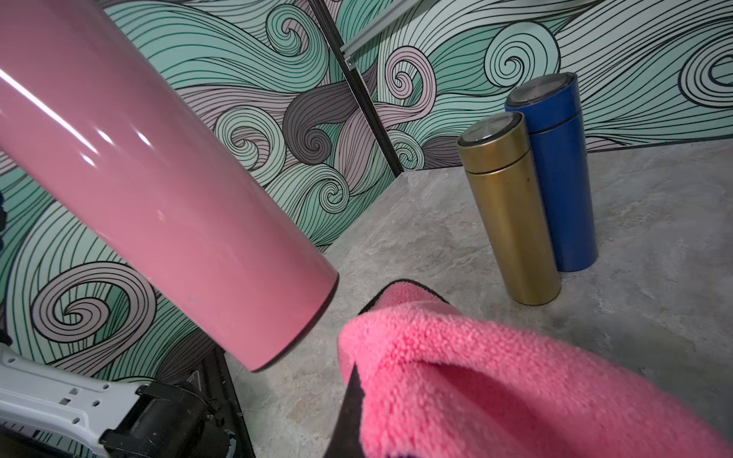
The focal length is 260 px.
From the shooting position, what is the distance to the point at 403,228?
636mm

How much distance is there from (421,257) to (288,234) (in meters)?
0.431

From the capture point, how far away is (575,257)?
1.078ft

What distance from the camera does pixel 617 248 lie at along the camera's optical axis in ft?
1.107

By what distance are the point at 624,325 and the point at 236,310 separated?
369mm

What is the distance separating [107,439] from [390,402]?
411mm

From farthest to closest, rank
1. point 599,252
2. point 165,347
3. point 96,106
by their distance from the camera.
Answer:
point 165,347, point 599,252, point 96,106

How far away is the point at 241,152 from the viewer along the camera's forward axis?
654mm

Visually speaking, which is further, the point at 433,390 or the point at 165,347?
the point at 165,347

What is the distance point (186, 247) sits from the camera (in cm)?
9.4

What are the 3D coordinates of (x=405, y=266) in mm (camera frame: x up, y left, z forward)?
(-75, -66, 524)

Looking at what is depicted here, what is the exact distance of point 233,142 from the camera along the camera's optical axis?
64.0 centimetres

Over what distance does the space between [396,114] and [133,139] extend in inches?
31.98

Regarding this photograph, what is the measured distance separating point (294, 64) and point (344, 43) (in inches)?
6.42

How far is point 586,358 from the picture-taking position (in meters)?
0.068

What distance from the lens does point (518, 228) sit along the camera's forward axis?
0.907ft

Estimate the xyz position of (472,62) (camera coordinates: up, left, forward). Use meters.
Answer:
(0.348, -0.227, 0.586)

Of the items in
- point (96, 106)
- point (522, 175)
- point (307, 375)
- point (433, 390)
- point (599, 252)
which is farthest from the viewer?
point (307, 375)

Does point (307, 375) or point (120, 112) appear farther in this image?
point (307, 375)

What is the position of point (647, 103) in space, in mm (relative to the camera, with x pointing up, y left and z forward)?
(197, -470, 439)

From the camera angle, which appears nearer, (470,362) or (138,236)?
(470,362)

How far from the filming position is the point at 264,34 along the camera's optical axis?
653 mm

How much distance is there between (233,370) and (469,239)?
1.798 ft
